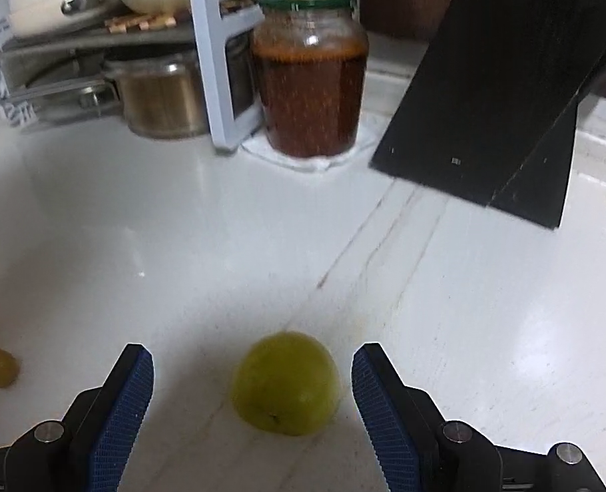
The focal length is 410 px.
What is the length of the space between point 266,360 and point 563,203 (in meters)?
0.258

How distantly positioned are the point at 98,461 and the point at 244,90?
34.3cm

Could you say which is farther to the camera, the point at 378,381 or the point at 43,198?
the point at 43,198

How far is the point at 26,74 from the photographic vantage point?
469 mm

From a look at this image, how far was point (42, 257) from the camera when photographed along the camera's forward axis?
27.4 centimetres

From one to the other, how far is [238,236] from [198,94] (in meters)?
0.182

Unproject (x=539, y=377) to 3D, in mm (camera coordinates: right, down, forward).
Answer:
(137, 74, 199)

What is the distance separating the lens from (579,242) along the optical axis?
285 mm

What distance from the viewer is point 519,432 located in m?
0.176

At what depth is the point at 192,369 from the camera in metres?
0.209

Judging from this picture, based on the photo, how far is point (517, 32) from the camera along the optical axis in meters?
0.219

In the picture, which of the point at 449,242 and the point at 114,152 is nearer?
the point at 449,242

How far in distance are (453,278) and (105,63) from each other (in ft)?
1.270

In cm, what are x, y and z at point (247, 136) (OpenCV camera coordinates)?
(-5.3, -10.6, 38.6)

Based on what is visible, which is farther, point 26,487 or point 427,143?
point 427,143

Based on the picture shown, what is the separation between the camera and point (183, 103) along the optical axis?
383mm

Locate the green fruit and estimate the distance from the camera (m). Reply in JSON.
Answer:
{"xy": [285, 382], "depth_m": 0.159}

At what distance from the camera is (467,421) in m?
0.184
